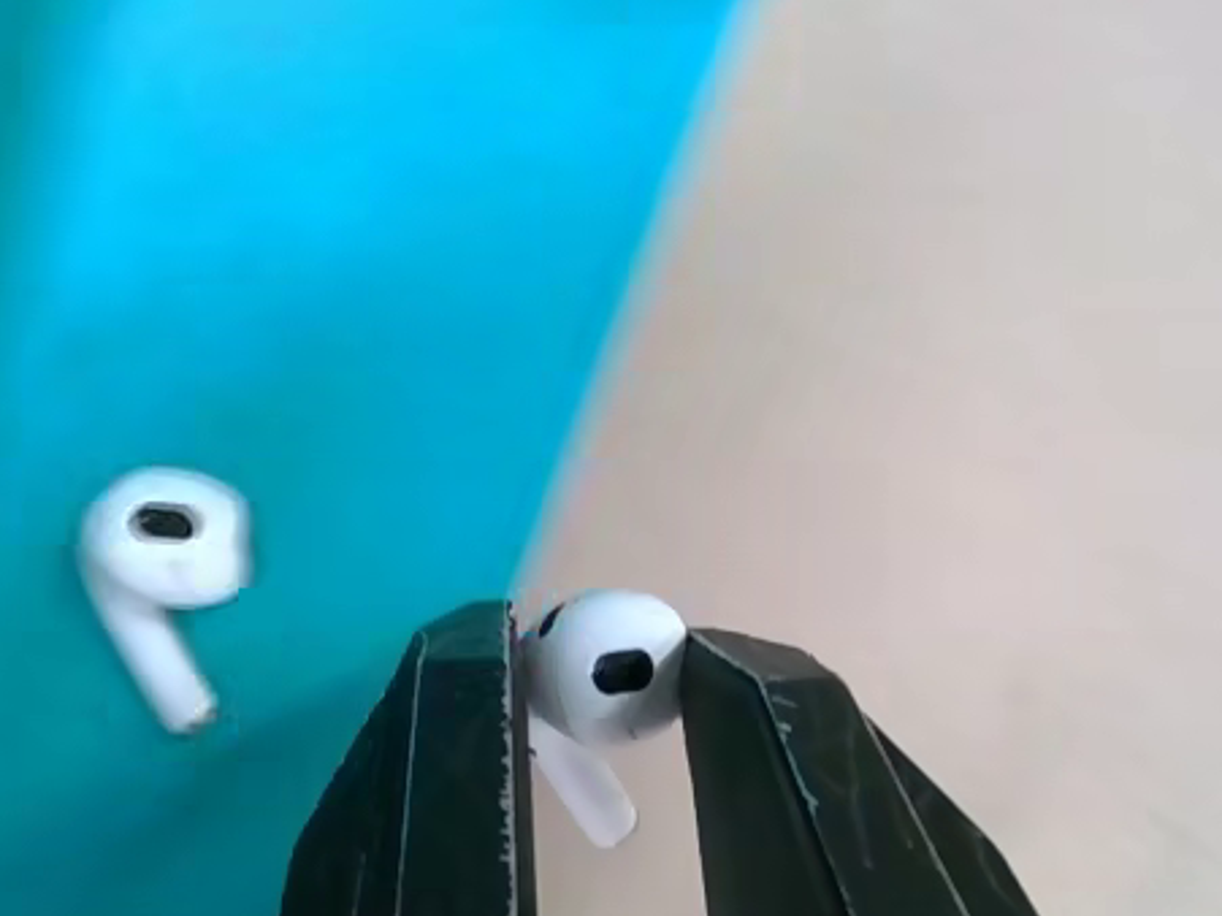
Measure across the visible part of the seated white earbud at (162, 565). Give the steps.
Physical size ≈ 2.4 cm
Opposite edges: (132, 679), (187, 472)
Size in pixels = √((187 − 132)² + (679 − 472)²) = 214 px
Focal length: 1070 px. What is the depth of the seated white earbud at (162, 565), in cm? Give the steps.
Depth = focal length × physical size / size in pixels = 1070 × 2.4 / 214 = 12.0 cm
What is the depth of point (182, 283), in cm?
11.6
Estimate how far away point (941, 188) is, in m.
0.13
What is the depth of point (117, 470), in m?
0.12
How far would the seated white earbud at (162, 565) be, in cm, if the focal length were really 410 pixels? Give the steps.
Depth = focal length × physical size / size in pixels = 410 × 2.4 / 214 = 4.6 cm
